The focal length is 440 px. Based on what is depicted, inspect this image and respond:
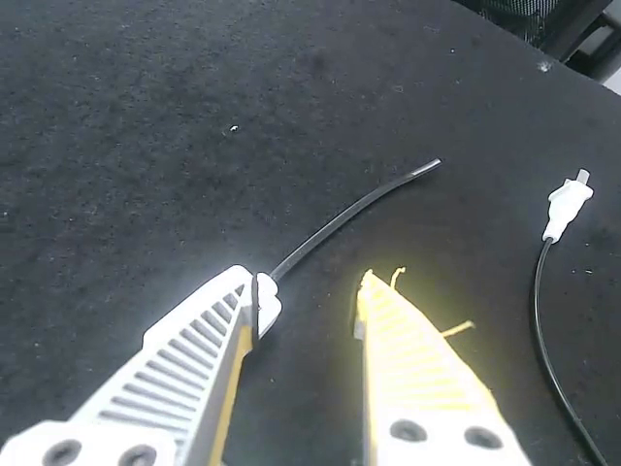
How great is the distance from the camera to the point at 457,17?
0.328 metres

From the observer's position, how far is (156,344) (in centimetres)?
9.7

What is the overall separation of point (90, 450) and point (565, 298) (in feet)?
0.815

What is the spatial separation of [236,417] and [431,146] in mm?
185

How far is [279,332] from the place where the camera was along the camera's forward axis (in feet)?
0.593

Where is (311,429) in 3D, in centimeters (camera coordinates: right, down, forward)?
(0.5, 7.9, 17.3)

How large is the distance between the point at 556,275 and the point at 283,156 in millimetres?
167

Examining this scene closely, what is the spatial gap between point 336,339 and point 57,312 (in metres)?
0.109

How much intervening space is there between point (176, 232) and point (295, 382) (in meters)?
0.079

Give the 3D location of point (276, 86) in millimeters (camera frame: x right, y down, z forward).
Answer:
(-13, -77, 245)

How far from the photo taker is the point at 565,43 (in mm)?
427

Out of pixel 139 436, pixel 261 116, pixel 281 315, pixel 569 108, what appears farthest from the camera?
pixel 569 108

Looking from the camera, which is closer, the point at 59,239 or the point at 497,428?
the point at 497,428

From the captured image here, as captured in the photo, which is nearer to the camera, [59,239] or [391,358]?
[391,358]

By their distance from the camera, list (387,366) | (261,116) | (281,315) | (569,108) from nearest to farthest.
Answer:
(387,366) → (281,315) → (261,116) → (569,108)

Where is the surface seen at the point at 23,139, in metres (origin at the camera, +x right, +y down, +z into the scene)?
(-0.117, -0.037, 0.188)

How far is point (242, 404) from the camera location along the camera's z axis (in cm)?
16.8

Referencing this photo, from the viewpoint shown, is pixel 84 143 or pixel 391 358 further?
pixel 84 143

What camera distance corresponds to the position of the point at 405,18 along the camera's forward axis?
12.15 inches

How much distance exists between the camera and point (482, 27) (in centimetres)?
33.4

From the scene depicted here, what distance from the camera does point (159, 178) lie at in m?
0.197

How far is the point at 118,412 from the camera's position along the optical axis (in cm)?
8.0

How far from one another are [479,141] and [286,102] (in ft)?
0.425
